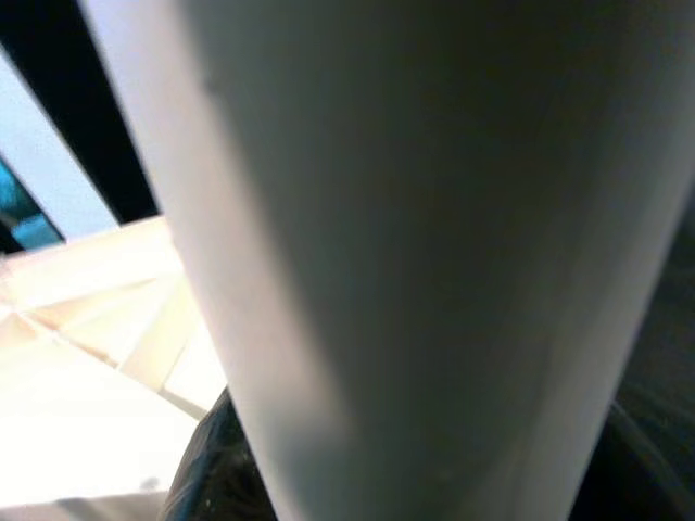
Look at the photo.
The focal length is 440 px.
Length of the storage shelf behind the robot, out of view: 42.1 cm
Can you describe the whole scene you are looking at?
A large, smooth, out-of-focus grey-white form fills the middle of the view and narrows toward the bottom. To its left is a brightly lit cream-coloured surface with crossing lines, below a black area and a pale bluish band. Dark, partly shiny material shows along the bottom and right.
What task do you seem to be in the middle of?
The task can't be made out, because a blurry pale shape very close to the camera blocks most of the view.
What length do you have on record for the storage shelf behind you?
42.1 cm
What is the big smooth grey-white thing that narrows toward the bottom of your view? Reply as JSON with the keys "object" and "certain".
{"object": "unidentified smooth, tapering grey-white form, blurred and close to the camera", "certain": false}
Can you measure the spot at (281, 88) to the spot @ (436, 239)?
0.022 meters.
